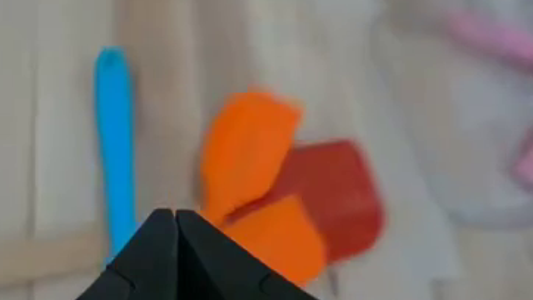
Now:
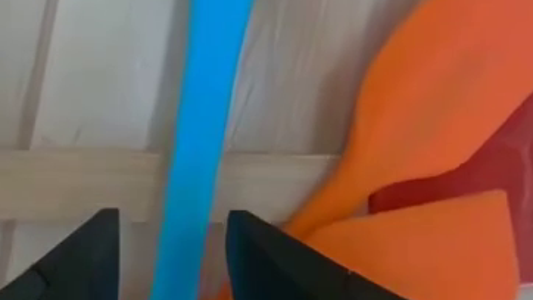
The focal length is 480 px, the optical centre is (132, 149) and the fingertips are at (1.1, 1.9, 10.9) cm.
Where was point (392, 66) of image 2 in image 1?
[213, 149]
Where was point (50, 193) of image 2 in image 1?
[51, 256]
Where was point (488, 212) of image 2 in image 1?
[291, 206]
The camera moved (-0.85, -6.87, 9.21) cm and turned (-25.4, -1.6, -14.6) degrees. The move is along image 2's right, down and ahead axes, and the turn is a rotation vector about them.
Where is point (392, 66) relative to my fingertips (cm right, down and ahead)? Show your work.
Same point in image 1: (213, 149)
Lens distortion: small
With the camera's turn undone = (213, 149) rotated by (25.4, 1.6, 14.6) degrees = (262, -51)
Disparity in x = 262 − 392 = -130 px
Pixels from centre = 262 − 132 = 130 px
Depth = (focal length × move right − pixels from centre × move ahead) ÷ disparity = (480 × (-0.85) − 130 × 9.21) ÷ (-130) = (-408 − 1197.3) ÷ (-130) = -1605.3 ÷ (-130) = 12.3 cm
Right of the camera = (x − centre x) × depth ÷ focal length = (392 − 132) × 12.3 ÷ 480 = 6.7 cm
Down from the camera = (y − centre y) × depth ÷ focal length = (66 − 149) × 12.3 ÷ 480 = -2.1 cm
Offset = (right, down, depth) − fingertips = (6.7, -2.1, 12.3) − (1.1, 1.9, 10.9) = (5.6, -4.0, 1.4) cm
Is that point where the fingertips would close? no
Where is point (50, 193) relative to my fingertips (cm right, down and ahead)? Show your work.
Same point in image 1: (51, 256)
Lens distortion: small
With the camera's turn undone = (51, 256) rotated by (25.4, 1.6, 14.6) degrees = (67, 19)
Disparity in y = 19 − 193 = -174 px
Pixels from centre = 19 − 149 = -130 px
Depth = (focal length × move down − pixels from centre × move ahead) ÷ disparity = (480 × (-6.87) − (-130) × 9.21) ÷ (-174) = (-3297.6 − (-1197.3)) ÷ (-174) = -2100.3 ÷ (-174) = 12.1 cm
Right of the camera = (x − centre x) × depth ÷ focal length = (50 − 132) × 12.1 ÷ 480 = -2.1 cm
Down from the camera = (y − centre y) × depth ÷ focal length = (193 − 149) × 12.1 ÷ 480 = 1.1 cm
Offset = (right, down, depth) − fingertips = (-2.1, 1.1, 12.1) − (1.1, 1.9, 10.9) = (-3.2, -0.8, 1.2) cm
Is that point where the fingertips would close? maybe
